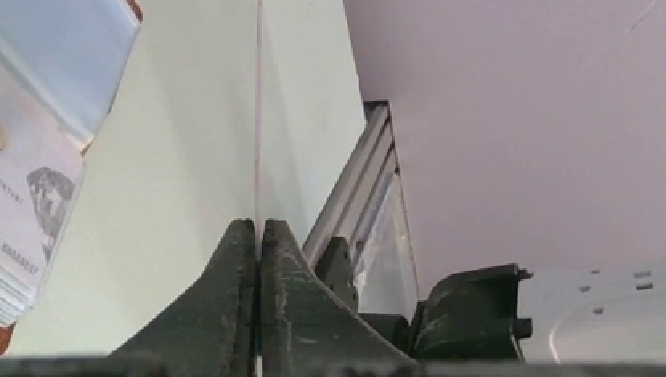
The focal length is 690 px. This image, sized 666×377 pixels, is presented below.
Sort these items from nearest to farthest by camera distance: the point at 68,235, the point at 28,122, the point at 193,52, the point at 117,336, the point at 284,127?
the point at 28,122
the point at 68,235
the point at 117,336
the point at 193,52
the point at 284,127

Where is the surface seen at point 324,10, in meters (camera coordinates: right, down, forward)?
(-0.007, -0.141, 0.541)

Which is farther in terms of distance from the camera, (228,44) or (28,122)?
(228,44)

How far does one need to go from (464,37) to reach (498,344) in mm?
339

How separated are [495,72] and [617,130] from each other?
4.83 inches

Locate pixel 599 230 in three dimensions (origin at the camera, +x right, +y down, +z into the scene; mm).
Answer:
(263, 41, 719)

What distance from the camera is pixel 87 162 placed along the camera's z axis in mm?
266

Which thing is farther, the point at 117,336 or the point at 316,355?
the point at 117,336

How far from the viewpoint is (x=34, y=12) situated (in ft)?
0.744

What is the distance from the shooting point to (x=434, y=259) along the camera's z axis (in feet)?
2.603

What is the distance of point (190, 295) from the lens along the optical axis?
3.92 inches

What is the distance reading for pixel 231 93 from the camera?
386 millimetres

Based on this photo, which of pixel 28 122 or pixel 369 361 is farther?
pixel 28 122

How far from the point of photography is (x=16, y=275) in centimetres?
20.9

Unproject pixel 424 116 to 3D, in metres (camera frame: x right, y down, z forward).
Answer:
(0.090, -0.073, 0.704)

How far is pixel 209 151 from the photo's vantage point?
0.360m

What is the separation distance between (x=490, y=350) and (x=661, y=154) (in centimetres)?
35.9

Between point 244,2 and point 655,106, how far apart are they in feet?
1.355

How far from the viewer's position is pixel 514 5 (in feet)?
2.043

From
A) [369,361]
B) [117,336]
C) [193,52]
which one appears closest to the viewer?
[369,361]

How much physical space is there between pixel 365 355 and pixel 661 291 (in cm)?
34.4

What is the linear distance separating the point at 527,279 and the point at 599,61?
0.957 feet

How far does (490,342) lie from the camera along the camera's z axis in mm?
402
